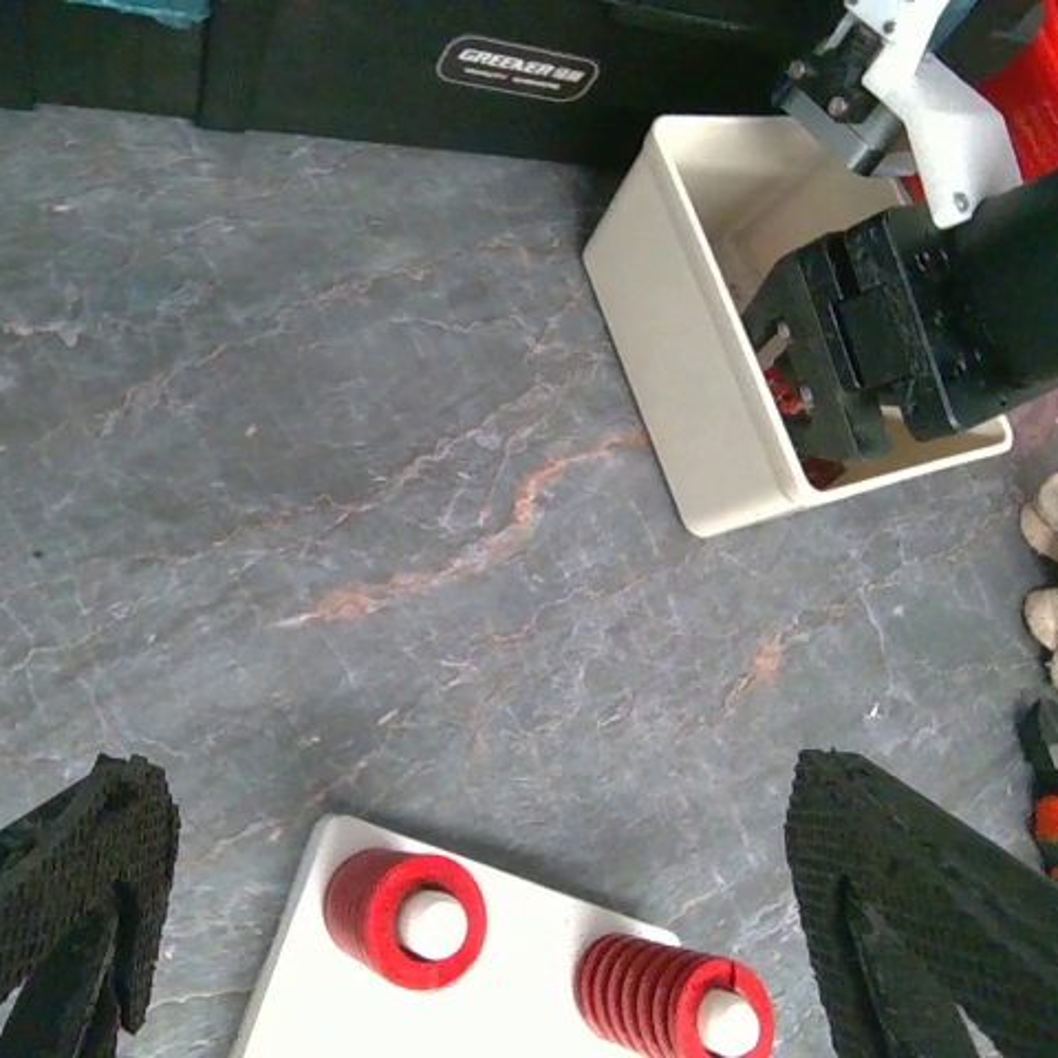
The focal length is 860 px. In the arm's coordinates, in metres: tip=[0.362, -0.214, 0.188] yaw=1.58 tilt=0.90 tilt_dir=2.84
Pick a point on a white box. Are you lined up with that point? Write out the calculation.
White box: pixel (721, 197)
Going straight down, the gripper lands at: (275, 874)
Offset right in the picture ≈ 0.152 m
Offset up in the picture ≈ 0.265 m
Picture right, in the arm's axes = (cos(yaw), sin(yaw)) = (cos(1.58), sin(1.58)) = (-0.009, 1.000)
Picture up, in the arm's axes = (-sin(yaw), cos(yaw)) = (-1.000, -0.009)
Move = offset right × picture right + offset up × picture up = 0.152 × (-0.009, 1.000) + 0.265 × (-1.000, -0.009) = (-0.266, 0.150) m
Goal = tip + move = (0.362, -0.214) + (-0.266, 0.150) = (0.096, -0.064) m
Length of the move = √((-0.266)² + 0.150²) = 0.305 m
Lined up (within 0.02 m)? 0.305 ≥ 0.02, so no
